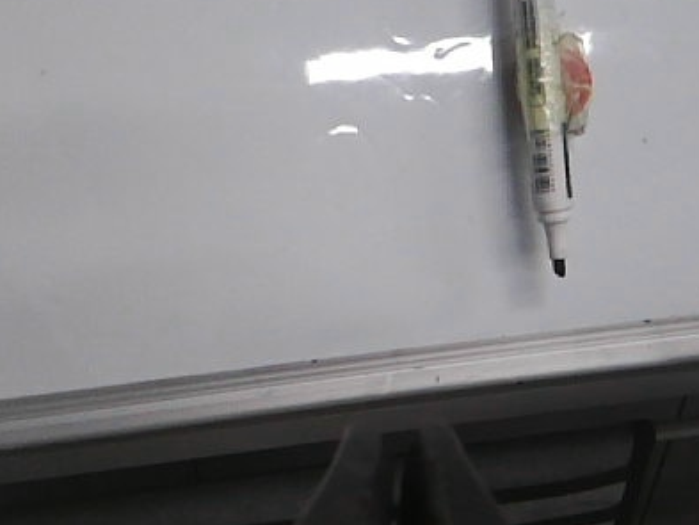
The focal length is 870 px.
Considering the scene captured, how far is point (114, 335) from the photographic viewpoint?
333 mm

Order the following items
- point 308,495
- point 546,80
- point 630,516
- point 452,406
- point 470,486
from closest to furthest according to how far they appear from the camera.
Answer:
point 470,486 → point 546,80 → point 452,406 → point 308,495 → point 630,516

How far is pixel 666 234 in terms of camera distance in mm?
349

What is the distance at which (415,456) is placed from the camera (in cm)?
10.3

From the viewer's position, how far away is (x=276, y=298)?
33.7 cm

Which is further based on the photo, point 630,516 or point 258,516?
point 630,516

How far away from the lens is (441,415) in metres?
0.367

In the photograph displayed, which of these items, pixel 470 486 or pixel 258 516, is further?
pixel 258 516

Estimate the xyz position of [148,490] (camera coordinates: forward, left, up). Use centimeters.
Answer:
(42.5, 9.4, -10.7)

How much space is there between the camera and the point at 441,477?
0.314 ft

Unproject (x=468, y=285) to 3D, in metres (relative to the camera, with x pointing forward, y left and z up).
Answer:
(0.345, -0.047, -0.009)

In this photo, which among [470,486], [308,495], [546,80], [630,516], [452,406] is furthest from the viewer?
[630,516]

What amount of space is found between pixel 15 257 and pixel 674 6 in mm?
264

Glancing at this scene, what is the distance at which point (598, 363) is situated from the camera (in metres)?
0.351

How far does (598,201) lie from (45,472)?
243 mm

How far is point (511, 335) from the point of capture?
1.149ft

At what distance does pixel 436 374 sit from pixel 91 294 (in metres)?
0.134

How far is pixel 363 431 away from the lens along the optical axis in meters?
0.109

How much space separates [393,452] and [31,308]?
0.254 m

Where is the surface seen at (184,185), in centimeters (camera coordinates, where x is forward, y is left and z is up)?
(32.6, 6.1, 2.8)

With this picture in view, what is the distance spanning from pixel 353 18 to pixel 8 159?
133 mm

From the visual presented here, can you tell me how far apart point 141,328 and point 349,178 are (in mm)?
96

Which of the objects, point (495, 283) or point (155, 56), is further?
point (495, 283)
